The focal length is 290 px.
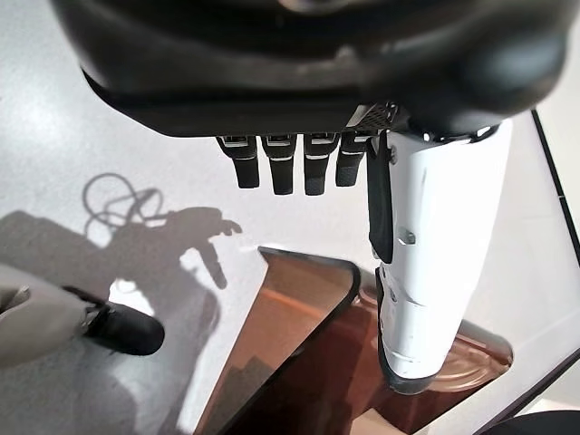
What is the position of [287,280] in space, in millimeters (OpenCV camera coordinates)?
(-24, 147, 637)

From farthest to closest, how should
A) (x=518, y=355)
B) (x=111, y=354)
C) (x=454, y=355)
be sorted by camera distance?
(x=518, y=355) → (x=111, y=354) → (x=454, y=355)

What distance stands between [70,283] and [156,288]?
12.1cm

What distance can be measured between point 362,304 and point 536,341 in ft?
4.311

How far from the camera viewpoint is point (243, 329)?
570 mm

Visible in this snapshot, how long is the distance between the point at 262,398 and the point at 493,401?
0.988 meters

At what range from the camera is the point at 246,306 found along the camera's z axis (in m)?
0.582

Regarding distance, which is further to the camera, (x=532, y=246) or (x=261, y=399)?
(x=532, y=246)

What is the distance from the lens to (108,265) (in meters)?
0.479

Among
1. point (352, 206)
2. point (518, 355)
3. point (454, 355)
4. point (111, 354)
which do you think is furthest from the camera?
point (518, 355)

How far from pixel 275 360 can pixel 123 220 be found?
387 mm

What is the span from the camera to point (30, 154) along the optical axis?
456 millimetres

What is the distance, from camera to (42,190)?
0.454 meters

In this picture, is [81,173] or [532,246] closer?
[81,173]

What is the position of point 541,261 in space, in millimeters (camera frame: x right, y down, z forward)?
(1064, 212, 1286)

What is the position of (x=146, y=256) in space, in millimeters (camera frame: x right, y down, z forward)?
(-263, 76, 508)

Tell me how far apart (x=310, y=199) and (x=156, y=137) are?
1.159ft

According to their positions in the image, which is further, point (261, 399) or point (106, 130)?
point (106, 130)

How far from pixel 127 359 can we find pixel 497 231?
125.9 cm

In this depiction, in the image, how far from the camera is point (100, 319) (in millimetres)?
410

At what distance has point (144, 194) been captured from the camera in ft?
1.726

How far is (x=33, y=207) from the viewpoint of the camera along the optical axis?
0.444 m

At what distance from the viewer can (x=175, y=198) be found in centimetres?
55.1
